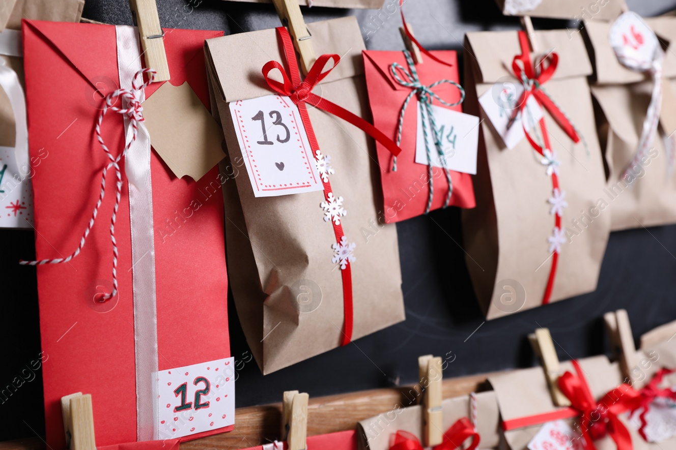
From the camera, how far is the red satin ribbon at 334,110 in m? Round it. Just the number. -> 0.40
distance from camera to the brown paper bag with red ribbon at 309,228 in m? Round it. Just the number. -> 0.39
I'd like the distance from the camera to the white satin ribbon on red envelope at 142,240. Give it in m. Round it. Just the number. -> 0.38
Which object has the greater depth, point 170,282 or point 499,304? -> point 499,304
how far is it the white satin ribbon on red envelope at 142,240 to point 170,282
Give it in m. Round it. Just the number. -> 0.03
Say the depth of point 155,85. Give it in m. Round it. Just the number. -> 0.38
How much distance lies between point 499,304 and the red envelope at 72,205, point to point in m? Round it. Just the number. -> 0.26
